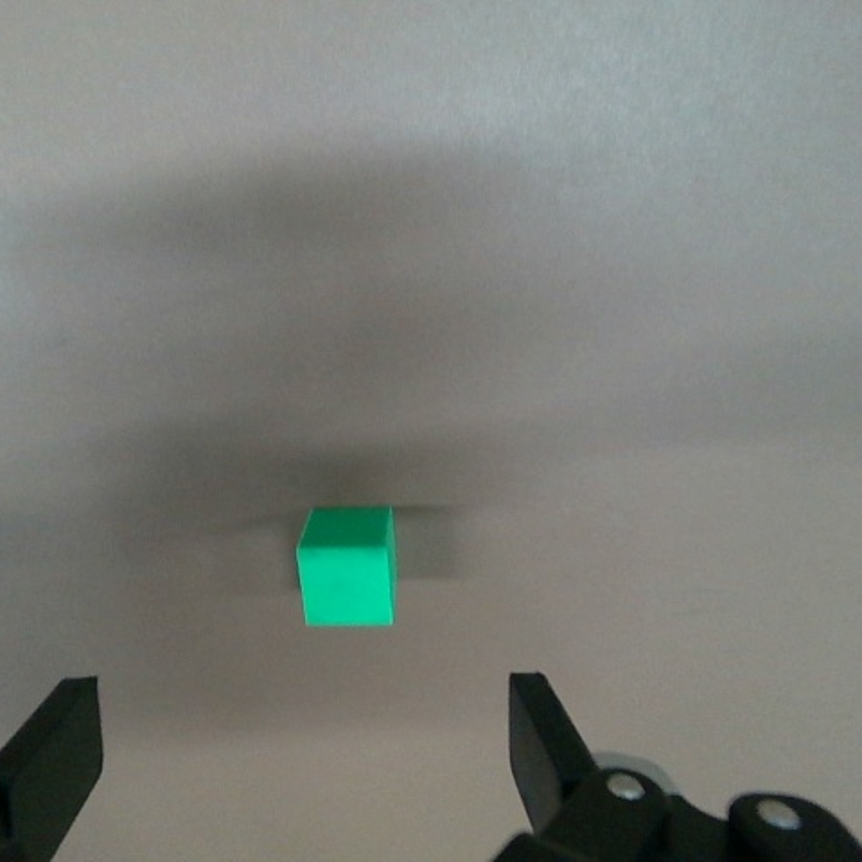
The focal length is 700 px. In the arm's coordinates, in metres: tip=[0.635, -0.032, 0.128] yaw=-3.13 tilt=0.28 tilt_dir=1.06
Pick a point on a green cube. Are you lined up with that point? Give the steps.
Green cube: pixel (349, 570)
Going straight down, the gripper lands at: (366, 466)
Offset right in the image ~ -0.002 m
Offset up in the image ~ -0.029 m
Image right, in the arm's axes = (cos(yaw), sin(yaw)) = (cos(-3.13), sin(-3.13)) = (-1.000, -0.012)
Image up, in the arm's axes = (-sin(yaw), cos(yaw)) = (0.012, -1.000)
Move = offset right * image right + offset up * image up = -0.002 * (-1.000, -0.012) + (-0.029) * (0.012, -1.000) = (0.002, 0.029) m
New position = tip + move = (0.635, -0.032) + (0.002, 0.029) = (0.637, -0.003) m
Distance to move = sqrt(0.002**2 + 0.029**2) = 0.029 m
Lined up (within 0.02 m)? 0.029 >= 0.02, so no
